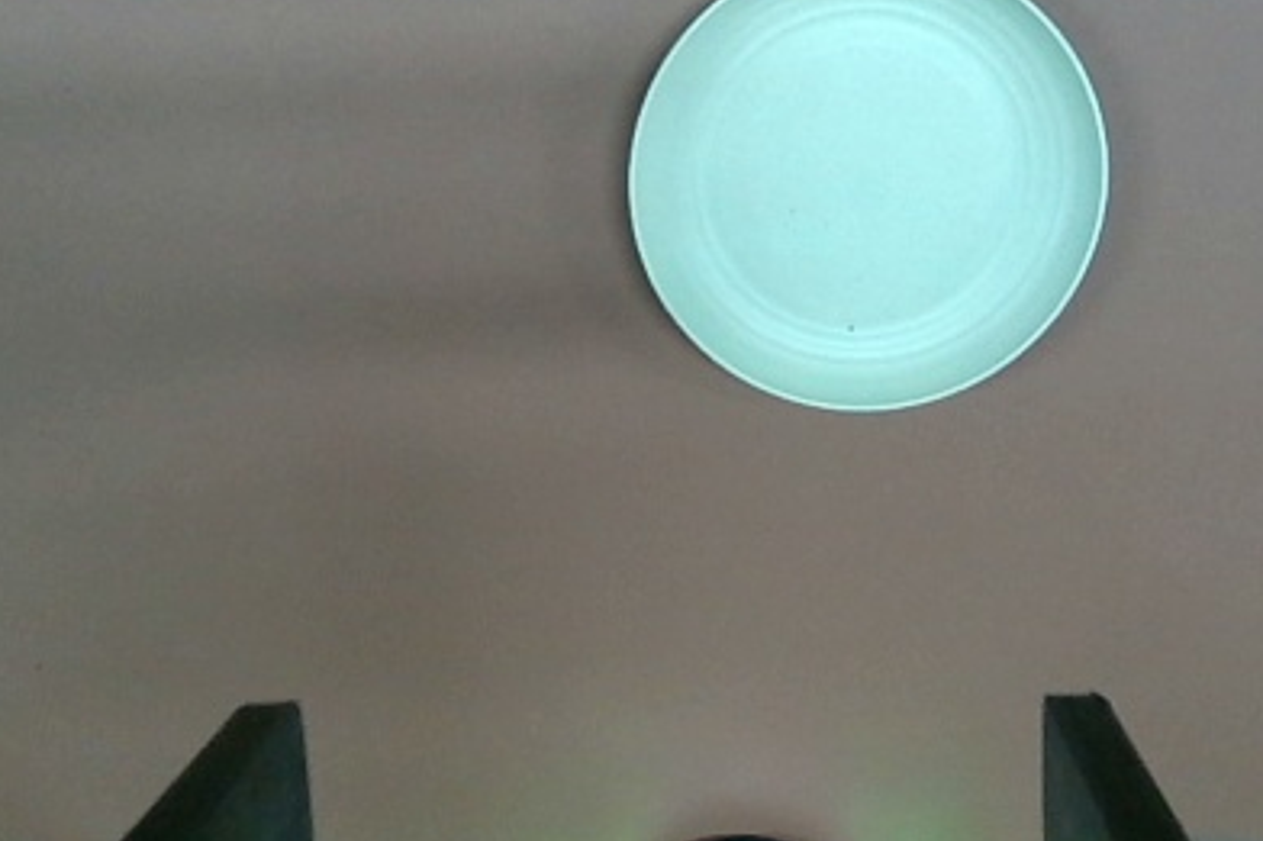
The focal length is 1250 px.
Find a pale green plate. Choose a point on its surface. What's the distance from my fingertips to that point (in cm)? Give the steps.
Where the fingertips would meet: at (676, 720), depth ≈ 16.4 cm
Pale green plate: at (868, 162), depth ≈ 60.3 cm
Ahead = object depth - fingertip depth = 60.3 - 16.4 = 43.9 cm
Right of the fingertips ≈ 6.4 cm
Down from the fingertips ≈ -11.0 cm
Total distance = √(ahead² + right² + down²) = √(43.9² + 6.4² + (-11.0)²) = 45.7 cm
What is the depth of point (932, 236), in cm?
61.2
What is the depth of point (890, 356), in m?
0.622
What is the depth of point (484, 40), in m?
0.591
